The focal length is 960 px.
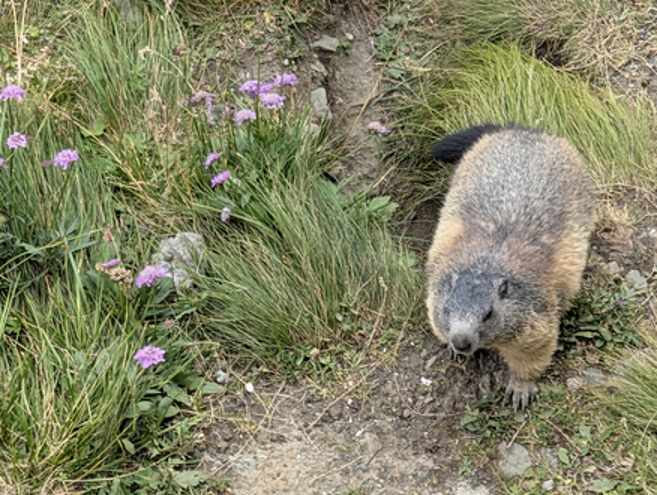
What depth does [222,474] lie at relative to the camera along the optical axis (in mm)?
4484

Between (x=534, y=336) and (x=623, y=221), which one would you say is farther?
(x=623, y=221)

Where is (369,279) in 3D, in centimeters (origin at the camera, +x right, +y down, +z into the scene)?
(22, 17, 514)

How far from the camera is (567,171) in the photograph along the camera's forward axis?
5.19 meters

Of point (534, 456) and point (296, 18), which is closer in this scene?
point (534, 456)

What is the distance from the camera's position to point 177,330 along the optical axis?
15.8 ft

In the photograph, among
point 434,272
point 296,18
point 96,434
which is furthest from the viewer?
point 296,18

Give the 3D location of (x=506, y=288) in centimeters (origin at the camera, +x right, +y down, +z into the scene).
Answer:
(82, 19, 446)

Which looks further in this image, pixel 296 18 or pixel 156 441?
pixel 296 18

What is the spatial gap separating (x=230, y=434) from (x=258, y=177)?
1399mm

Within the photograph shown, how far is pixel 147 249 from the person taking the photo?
16.4ft

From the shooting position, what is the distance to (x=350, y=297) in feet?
16.7

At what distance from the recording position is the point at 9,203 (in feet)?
15.3

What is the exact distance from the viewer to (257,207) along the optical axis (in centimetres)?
509

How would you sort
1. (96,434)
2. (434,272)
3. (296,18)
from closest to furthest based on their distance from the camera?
(96,434)
(434,272)
(296,18)

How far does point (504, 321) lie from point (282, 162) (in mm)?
1568

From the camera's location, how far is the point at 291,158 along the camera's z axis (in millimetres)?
5326

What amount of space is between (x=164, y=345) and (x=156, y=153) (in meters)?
1.15

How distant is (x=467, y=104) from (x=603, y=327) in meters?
1.79

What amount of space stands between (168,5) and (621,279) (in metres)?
2.85

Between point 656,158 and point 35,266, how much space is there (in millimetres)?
3455

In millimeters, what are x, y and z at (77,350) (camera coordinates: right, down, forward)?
(-1155, 472, 4385)

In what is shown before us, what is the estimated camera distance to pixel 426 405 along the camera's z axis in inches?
189
